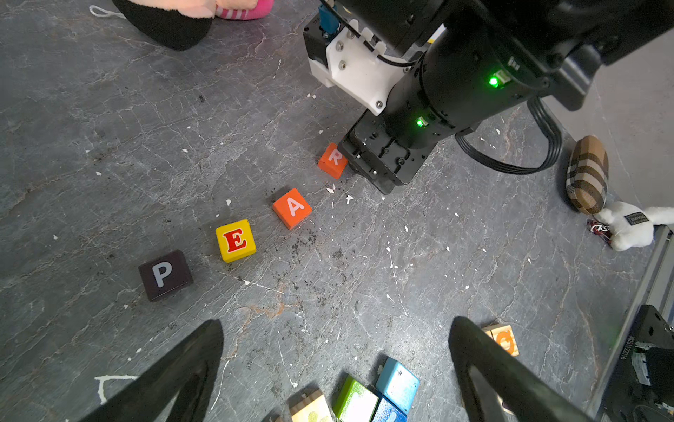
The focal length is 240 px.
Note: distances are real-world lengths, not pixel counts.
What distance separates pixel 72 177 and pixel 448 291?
39.5 cm

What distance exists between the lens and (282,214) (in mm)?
238

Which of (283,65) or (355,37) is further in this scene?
(283,65)

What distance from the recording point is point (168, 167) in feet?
0.776

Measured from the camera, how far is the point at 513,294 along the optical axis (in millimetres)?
305

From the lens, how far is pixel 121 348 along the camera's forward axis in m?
0.184

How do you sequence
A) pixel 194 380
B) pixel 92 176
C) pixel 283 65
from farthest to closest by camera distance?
pixel 283 65
pixel 92 176
pixel 194 380

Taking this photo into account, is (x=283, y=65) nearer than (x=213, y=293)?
No

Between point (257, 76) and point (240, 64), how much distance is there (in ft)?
0.082

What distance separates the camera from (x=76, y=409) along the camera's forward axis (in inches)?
6.58

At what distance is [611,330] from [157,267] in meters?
0.571

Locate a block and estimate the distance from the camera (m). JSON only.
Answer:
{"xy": [292, 208], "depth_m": 0.243}

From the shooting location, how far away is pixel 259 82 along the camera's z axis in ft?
0.982

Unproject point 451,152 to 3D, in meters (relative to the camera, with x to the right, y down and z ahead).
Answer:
(0.174, -0.069, 0.356)

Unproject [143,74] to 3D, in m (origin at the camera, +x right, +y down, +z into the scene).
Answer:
(-0.213, -0.131, 0.260)

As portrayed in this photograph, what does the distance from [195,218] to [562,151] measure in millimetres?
613

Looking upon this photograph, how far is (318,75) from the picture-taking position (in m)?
0.210

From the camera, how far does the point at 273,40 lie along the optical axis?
1.077 feet
